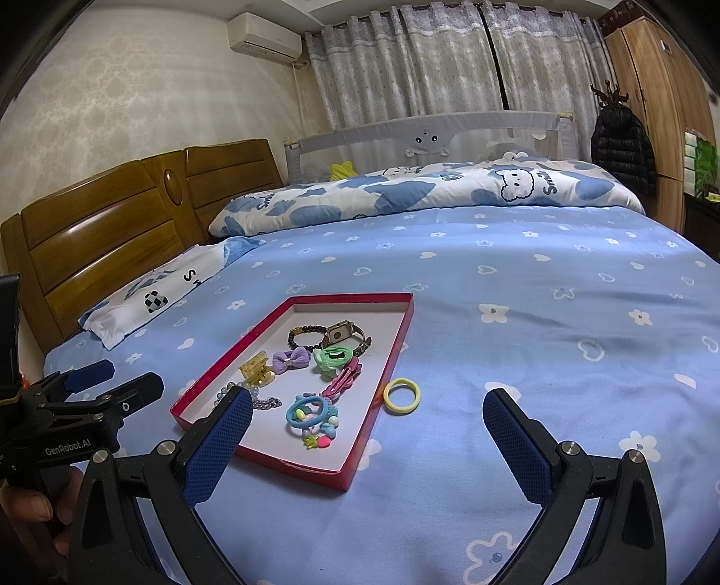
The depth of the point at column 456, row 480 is 16 centimeters.
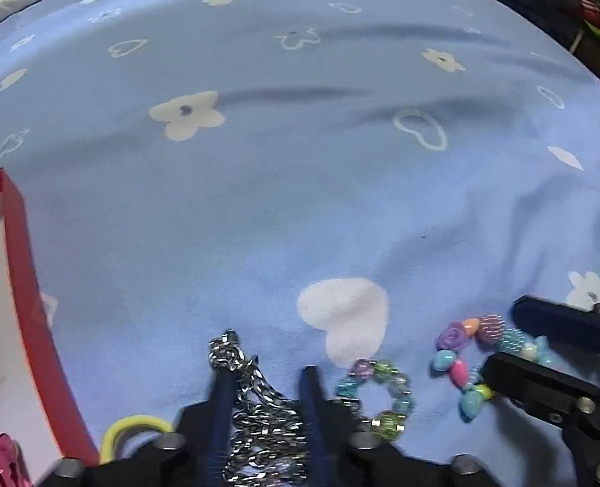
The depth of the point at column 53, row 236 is 13 centimeters.
